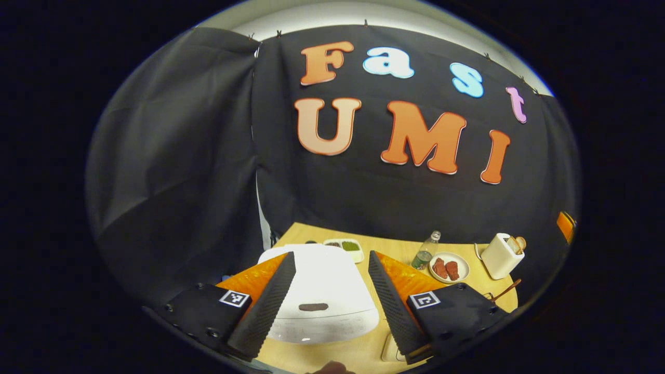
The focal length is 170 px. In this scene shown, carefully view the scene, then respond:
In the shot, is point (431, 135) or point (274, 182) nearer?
point (431, 135)

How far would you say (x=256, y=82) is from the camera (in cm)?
70.7

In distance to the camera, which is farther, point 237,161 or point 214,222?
point 237,161

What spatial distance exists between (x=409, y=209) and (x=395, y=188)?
0.458ft

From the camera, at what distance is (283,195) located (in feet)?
3.24

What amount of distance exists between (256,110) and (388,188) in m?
0.86

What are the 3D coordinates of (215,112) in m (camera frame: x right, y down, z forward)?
(-0.555, -0.404, 0.557)

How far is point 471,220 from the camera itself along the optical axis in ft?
2.00

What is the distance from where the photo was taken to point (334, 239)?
0.72m

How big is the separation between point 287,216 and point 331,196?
407 mm

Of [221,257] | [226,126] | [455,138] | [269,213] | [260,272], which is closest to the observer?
[260,272]

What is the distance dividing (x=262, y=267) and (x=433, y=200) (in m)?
0.75

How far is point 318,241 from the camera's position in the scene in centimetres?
69.6

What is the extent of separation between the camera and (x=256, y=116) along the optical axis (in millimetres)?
796

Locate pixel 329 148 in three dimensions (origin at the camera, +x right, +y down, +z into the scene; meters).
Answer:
(-0.017, -0.208, 0.738)

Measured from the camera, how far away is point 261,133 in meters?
0.84

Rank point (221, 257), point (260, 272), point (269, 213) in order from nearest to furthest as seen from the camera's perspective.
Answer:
point (260, 272)
point (221, 257)
point (269, 213)

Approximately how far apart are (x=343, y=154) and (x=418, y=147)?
33.0cm

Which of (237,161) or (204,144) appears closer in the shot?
(204,144)

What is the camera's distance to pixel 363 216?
2.616ft

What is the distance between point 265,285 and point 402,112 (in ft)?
2.37

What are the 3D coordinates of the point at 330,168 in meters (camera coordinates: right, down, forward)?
(-0.013, -0.107, 0.766)

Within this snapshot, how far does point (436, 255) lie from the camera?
21.54 inches
